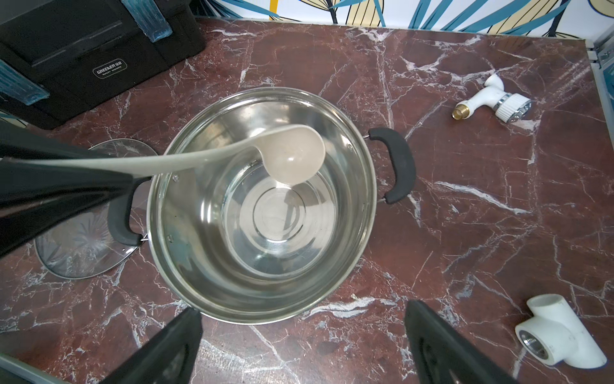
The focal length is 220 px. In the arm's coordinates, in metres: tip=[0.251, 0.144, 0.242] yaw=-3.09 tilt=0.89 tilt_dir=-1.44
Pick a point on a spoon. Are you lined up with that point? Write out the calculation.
Spoon: pixel (291, 146)
Where the gripper would land, going straight down: (314, 301)
Offset right in the picture ~ -0.028 m
Offset up in the picture ~ 0.170 m
Picture right, in the arm's axes = (cos(yaw), sin(yaw)) = (cos(-3.09), sin(-3.09)) = (-0.999, -0.052)
Picture up, in the arm's axes = (-sin(yaw), cos(yaw)) = (0.052, -0.999)
Move = offset right * picture right + offset up * picture up = -0.028 * (-0.999, -0.052) + 0.170 * (0.052, -0.999) = (0.037, -0.168) m
New position = tip + move = (0.251, 0.144) + (0.037, -0.168) = (0.288, -0.024) m
Distance to move = sqrt(0.037**2 + (-0.168)**2) = 0.172 m
Lined up (within 0.02 m)? 0.172 >= 0.02, so no
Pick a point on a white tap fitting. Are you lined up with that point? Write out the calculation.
White tap fitting: pixel (510, 106)
Where the gripper would land, going straight down: (314, 301)
Offset right in the picture ~ 0.310 m
Offset up in the picture ~ 0.259 m
Picture right, in the arm's axes = (cos(yaw), sin(yaw)) = (cos(-3.09), sin(-3.09)) = (-0.999, -0.052)
Picture up, in the arm's axes = (-sin(yaw), cos(yaw)) = (0.052, -0.999)
Move = offset right * picture right + offset up * picture up = 0.310 * (-0.999, -0.052) + 0.259 * (0.052, -0.999) = (-0.296, -0.275) m
New position = tip + move = (0.251, 0.144) + (-0.296, -0.275) = (-0.045, -0.131) m
Distance to move = sqrt((-0.296)**2 + (-0.275)**2) = 0.404 m
Lined up (within 0.02 m)? 0.404 >= 0.02, so no
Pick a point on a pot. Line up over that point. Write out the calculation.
Pot: pixel (256, 244)
Where the gripper would land, going straight down: (314, 301)
Offset right in the picture ~ -0.094 m
Offset up in the picture ~ 0.071 m
Picture right, in the arm's axes = (cos(yaw), sin(yaw)) = (cos(-3.09), sin(-3.09)) = (-0.999, -0.052)
Picture up, in the arm's axes = (-sin(yaw), cos(yaw)) = (0.052, -0.999)
Move = offset right * picture right + offset up * picture up = -0.094 * (-0.999, -0.052) + 0.071 * (0.052, -0.999) = (0.098, -0.066) m
New position = tip + move = (0.251, 0.144) + (0.098, -0.066) = (0.349, 0.078) m
Distance to move = sqrt(0.098**2 + (-0.066)**2) = 0.118 m
Lined up to begin with (within 0.02 m)? 0.118 >= 0.02, so no
